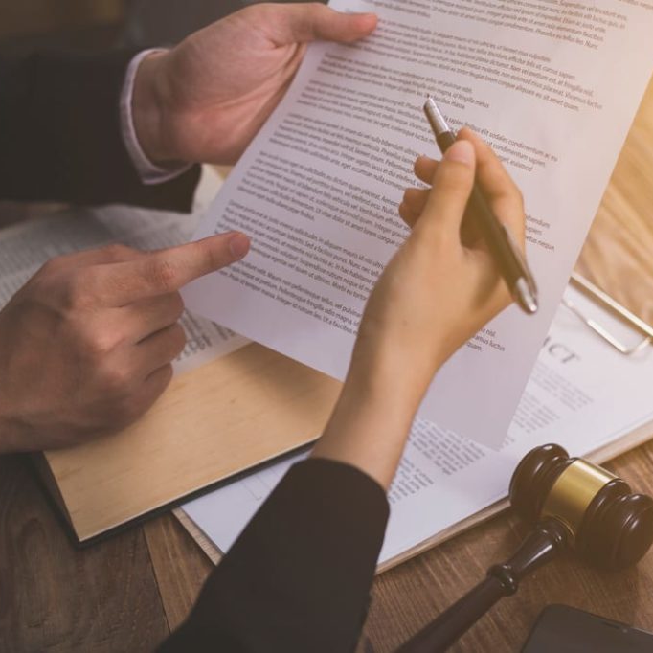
The distance between the lens and the black smartphone at [589, 635] is 0.648 m.
The range from the camera to the metal clipboard clip at [613, 312] is 0.835 m.
The distance between the lens and the pen at [491, 225] is 0.636 m.
The spot at [350, 283] is at a depth of 0.755 m.
Along the camera's viewing axis, the spot at [499, 529] is 0.717 m out.
The spot at [152, 532] has a depth from the camera of 0.725 m.
